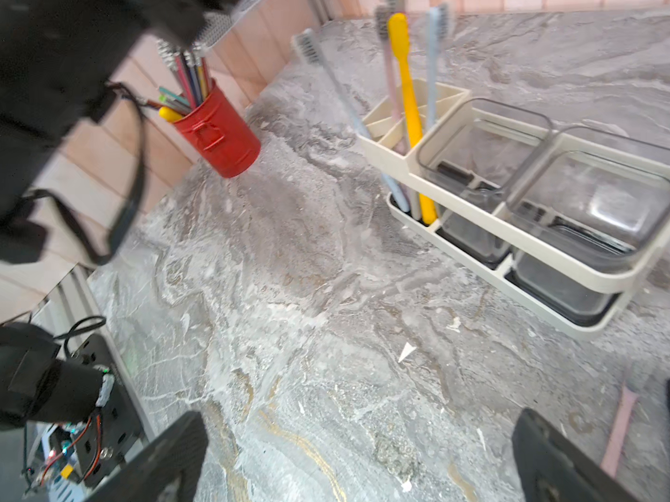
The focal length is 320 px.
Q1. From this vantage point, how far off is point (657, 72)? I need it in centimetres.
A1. 30.8 cm

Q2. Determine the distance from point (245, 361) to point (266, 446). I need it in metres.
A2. 0.090 m

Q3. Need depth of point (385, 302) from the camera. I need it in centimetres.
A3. 32.8 cm

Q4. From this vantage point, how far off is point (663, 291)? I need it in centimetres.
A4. 22.3 cm

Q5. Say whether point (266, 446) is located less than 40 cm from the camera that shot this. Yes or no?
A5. yes

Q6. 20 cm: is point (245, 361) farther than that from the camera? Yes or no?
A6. yes

